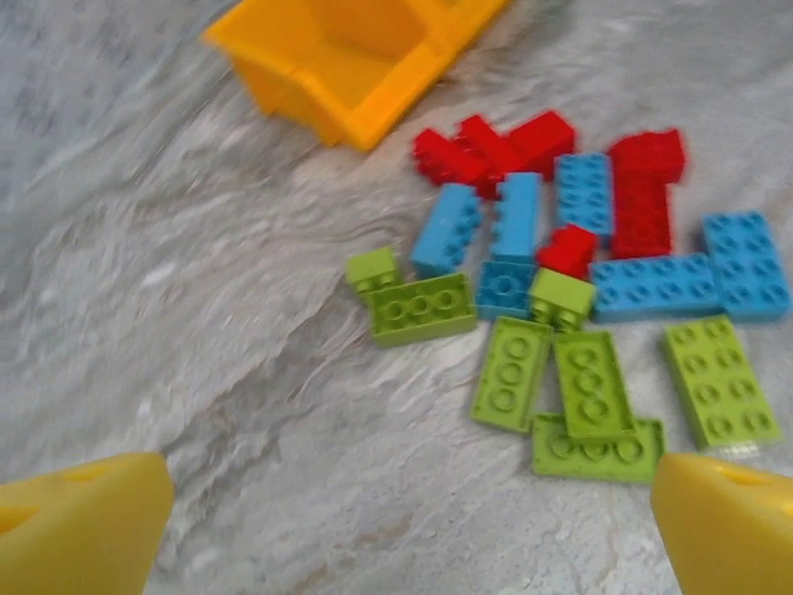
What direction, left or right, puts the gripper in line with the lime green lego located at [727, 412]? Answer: In the photo, the lime green lego located at [727, 412] is found to the right of the gripper.
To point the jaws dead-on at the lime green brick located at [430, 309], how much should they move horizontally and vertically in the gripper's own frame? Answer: Aligning the claw with the lime green brick located at [430, 309] in the gripper frame takes 1.3 centimeters right and 6.2 centimeters down.
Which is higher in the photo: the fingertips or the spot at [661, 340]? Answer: The spot at [661, 340] is higher in the photo.
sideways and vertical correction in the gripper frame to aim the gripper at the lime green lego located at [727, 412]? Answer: In gripper coordinates, pointing the fingers straight at the lime green lego located at [727, 412] calls for a shift of 15.4 centimeters right and 7.8 centimeters down.
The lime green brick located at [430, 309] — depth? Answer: The depth of the lime green brick located at [430, 309] is 29.6 centimeters.
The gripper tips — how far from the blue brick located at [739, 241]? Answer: The Euclidean distance from the gripper fingertips to the blue brick located at [739, 241] is 26.7 centimeters.
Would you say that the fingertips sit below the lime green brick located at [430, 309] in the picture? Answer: Yes.
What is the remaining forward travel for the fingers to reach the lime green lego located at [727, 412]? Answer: Measured along the approach axis, the fingertips are short of the lime green lego located at [727, 412] by 11.9 centimeters.
